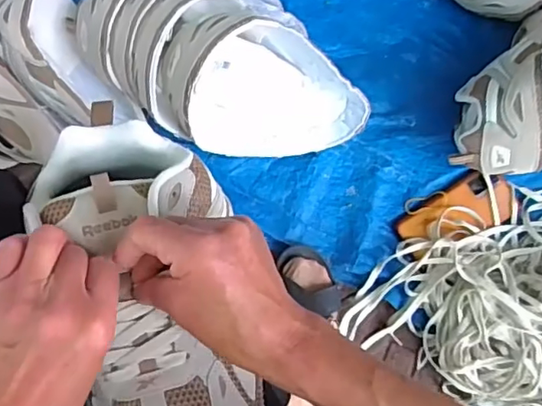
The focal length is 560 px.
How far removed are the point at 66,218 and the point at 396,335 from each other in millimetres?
518

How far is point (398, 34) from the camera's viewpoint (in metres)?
0.774

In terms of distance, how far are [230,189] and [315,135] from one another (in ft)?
0.415

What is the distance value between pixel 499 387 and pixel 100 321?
59.3 cm

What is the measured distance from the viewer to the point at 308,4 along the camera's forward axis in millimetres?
766

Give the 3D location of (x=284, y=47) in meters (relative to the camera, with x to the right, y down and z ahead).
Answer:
(0.012, -0.177, 0.644)

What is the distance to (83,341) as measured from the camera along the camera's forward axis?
0.257m

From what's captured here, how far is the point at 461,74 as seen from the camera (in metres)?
0.799

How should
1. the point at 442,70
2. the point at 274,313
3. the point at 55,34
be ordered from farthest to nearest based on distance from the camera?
the point at 442,70
the point at 55,34
the point at 274,313

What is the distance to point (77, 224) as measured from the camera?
0.330 meters

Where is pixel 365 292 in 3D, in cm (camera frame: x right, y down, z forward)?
(11.4, 11.2, 71.8)

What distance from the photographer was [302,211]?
0.730 meters

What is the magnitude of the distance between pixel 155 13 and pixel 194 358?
0.411 meters

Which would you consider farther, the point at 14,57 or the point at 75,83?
the point at 75,83

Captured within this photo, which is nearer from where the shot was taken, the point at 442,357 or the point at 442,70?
the point at 442,357

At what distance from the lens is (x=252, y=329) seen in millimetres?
284

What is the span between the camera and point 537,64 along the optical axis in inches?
25.29

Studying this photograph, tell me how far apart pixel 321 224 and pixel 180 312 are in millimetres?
462

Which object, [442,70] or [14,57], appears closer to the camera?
[14,57]

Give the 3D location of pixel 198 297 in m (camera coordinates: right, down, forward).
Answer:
(-0.037, 0.047, 0.277)

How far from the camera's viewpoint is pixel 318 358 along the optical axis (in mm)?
291

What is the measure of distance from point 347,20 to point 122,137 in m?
0.487

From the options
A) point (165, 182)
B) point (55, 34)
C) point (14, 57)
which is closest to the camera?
point (165, 182)
